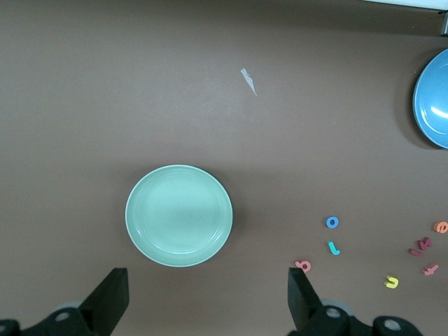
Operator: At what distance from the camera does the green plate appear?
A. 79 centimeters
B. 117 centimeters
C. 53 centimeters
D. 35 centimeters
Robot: C
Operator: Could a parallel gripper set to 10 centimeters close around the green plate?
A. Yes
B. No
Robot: B
